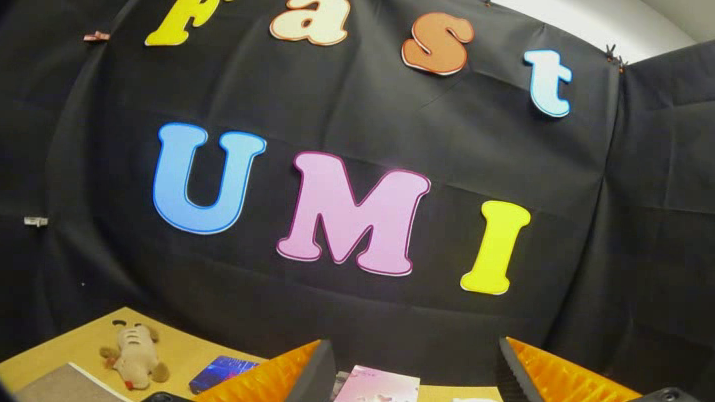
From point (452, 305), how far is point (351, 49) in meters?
0.91

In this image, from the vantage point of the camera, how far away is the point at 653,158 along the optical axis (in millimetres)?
768

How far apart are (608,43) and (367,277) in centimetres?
156.5

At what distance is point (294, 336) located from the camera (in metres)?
0.84

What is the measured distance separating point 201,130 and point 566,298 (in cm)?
132.0

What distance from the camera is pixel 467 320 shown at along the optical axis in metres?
0.86

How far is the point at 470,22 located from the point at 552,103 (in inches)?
16.99

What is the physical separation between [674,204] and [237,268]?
132.2 centimetres

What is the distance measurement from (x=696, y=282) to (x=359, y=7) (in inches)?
55.52

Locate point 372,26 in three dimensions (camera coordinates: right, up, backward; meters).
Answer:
(0.018, 0.624, -0.893)

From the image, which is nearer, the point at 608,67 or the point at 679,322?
the point at 679,322

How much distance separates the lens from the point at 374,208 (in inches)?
33.90

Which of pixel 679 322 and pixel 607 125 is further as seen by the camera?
pixel 607 125

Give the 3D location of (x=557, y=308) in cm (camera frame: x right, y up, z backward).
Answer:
(65.1, -41.7, -89.0)

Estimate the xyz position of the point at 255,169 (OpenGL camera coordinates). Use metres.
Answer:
(-0.281, 0.098, -0.864)

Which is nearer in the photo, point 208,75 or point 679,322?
point 679,322

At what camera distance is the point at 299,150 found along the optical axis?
2.852 feet

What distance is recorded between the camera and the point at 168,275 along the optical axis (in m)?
0.86

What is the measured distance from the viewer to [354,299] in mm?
849

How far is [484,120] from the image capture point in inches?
35.54

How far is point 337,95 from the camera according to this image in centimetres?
87.6
